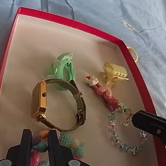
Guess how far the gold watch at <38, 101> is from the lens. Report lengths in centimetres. 13.4 centimetres
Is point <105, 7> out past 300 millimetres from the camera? yes
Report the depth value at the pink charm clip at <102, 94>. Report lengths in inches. 8.0 inches
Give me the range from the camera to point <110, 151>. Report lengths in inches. 6.5 inches
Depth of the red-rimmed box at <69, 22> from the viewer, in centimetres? 25.6 centimetres
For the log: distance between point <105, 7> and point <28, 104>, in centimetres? 40.5 centimetres
